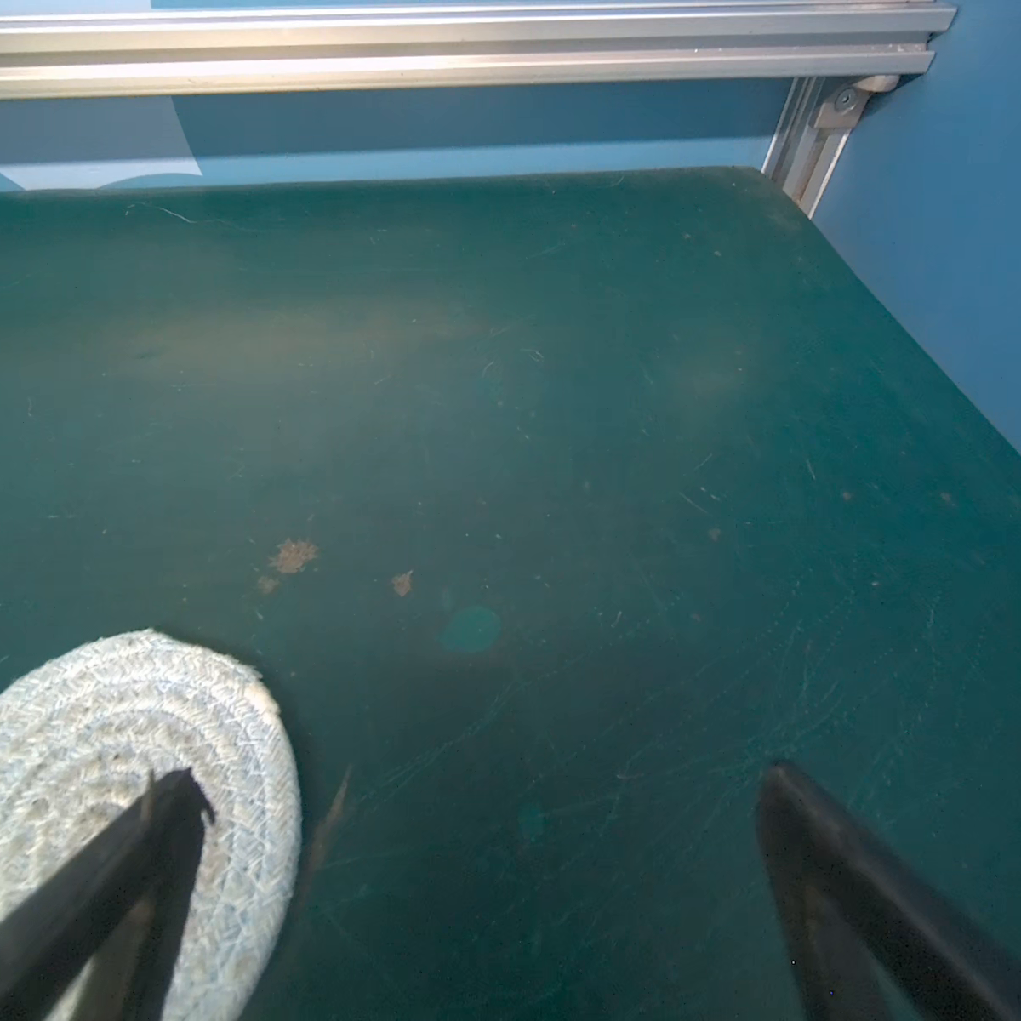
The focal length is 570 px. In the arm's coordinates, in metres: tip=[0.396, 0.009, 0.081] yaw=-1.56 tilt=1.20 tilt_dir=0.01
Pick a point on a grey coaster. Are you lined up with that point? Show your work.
Grey coaster: at (141, 704)
Spot straight below the gripper: (457, 879)
Offset right in the image ≈ -0.092 m
Offset up in the image ≈ 0.040 m
Image right, in the arm's axes = (cos(yaw), sin(yaw)) = (cos(-1.56), sin(-1.56)) = (0.011, -1.000)
Image up, in the arm's axes = (-sin(yaw), cos(yaw)) = (1.000, 0.011)
Move = offset right * image right + offset up * image up = -0.092 * (0.011, -1.000) + 0.040 * (1.000, 0.011) = (0.039, 0.092) m
New position = tip + move = (0.396, 0.009) + (0.039, 0.092) = (0.435, 0.101) m
Length of the move = sqrt(0.039^2 + 0.092^2) = 0.100 m
Lined up (within 0.02 m)? 0.100 >= 0.02, so no
